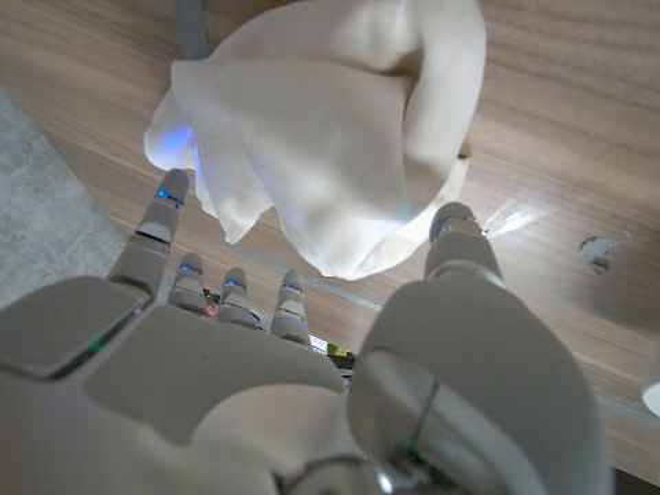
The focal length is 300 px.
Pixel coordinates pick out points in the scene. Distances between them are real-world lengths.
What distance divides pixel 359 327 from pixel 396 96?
38.5 centimetres

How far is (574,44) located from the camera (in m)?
0.129

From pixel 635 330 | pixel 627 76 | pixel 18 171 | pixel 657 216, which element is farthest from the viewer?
pixel 18 171

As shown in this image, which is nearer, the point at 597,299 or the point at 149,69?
the point at 149,69

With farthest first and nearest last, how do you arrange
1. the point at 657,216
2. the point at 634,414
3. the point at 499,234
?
the point at 634,414 > the point at 499,234 > the point at 657,216

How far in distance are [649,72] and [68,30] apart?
1.025ft

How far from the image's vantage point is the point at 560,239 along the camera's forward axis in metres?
0.210

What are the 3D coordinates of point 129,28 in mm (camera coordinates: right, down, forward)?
(-122, -123, 177)

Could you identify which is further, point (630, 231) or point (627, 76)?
point (630, 231)

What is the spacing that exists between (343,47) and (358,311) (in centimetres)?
33.3

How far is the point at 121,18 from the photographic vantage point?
0.174 metres

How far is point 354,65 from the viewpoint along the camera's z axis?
13.5 cm

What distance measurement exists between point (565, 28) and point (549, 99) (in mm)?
28

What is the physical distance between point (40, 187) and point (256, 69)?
0.368 m

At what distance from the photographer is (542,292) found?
0.849 ft

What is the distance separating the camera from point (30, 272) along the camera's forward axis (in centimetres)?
35.4

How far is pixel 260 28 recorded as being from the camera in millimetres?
140

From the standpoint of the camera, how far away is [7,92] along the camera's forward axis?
0.268m

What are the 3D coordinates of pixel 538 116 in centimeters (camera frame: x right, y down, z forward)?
(9.6, -5.6, 15.3)

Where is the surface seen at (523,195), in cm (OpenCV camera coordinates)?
(11.2, -2.8, 19.1)

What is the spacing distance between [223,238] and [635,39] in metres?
0.359

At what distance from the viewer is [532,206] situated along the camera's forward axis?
195 mm

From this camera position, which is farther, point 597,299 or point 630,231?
point 597,299
